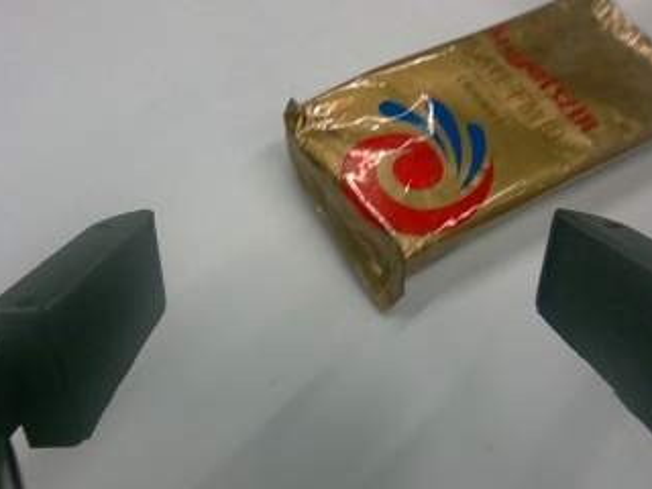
| the point at <398, 216> depth value | 5.9 inches |
| straight-line distance the packet at <461, 153> to the point at <375, 39> | 5.1 inches |
| the point at <337, 178> depth (from camera) | 6.2 inches |
